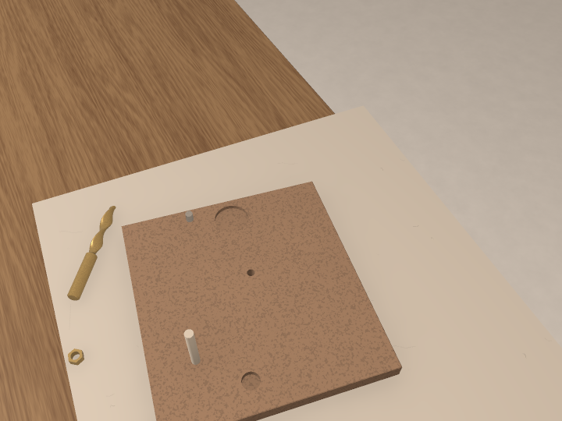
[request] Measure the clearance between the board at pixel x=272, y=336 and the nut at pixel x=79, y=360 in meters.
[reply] 0.04
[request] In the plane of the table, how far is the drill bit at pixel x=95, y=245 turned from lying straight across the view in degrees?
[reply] 82
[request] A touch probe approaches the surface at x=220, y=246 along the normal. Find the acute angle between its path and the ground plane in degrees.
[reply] 90
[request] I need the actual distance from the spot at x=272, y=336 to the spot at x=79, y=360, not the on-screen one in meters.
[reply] 0.14
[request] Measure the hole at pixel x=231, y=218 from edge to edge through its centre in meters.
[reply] 0.03
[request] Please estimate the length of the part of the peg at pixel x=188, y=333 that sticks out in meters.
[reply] 0.04
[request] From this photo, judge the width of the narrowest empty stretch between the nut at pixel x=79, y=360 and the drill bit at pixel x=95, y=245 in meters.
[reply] 0.04
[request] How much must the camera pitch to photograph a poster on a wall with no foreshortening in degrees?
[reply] 51
